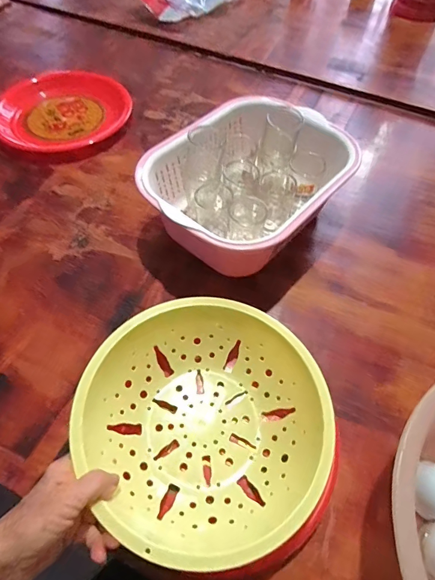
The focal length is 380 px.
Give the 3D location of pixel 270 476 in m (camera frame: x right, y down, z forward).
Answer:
(0.055, 0.194, 0.400)

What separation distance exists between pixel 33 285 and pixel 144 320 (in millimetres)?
214

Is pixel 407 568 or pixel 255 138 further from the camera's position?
pixel 255 138

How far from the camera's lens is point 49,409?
459mm

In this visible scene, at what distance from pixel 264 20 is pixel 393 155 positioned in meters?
0.573

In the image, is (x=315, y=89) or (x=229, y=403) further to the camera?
(x=315, y=89)

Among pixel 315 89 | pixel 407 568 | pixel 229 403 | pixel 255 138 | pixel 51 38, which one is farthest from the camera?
pixel 51 38

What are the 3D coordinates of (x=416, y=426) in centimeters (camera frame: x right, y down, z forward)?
(17.9, 12.3, 34.4)

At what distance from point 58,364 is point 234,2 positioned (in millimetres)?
1047

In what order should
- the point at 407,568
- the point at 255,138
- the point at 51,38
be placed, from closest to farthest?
the point at 407,568, the point at 255,138, the point at 51,38

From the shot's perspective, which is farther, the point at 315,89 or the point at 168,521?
the point at 315,89

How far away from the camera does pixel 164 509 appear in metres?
0.374

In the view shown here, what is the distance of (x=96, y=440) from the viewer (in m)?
0.385

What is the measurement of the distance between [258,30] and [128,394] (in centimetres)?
96.9

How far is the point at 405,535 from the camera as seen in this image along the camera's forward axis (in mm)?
302

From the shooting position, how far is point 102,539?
1.098ft

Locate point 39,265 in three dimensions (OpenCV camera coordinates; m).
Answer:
(-0.260, -0.035, 0.562)

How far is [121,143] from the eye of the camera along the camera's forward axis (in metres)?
0.723

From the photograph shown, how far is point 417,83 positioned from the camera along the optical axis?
847mm

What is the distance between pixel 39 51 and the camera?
0.939 metres

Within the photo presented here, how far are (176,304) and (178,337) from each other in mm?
44

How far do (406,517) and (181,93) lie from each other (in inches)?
33.18

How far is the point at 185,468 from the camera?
411 mm
